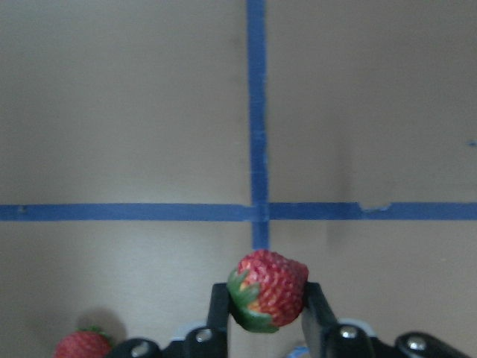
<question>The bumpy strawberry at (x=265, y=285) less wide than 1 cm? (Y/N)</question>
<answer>N.</answer>
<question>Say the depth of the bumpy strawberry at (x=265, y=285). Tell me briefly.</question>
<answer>Roughly 13.2 cm.</answer>
